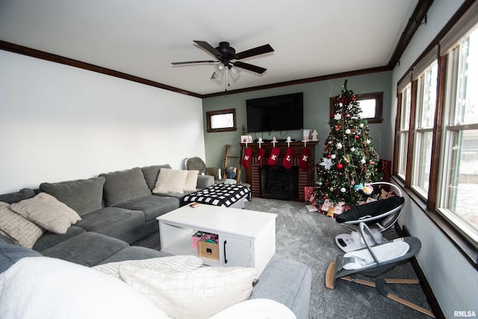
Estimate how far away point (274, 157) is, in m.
4.488
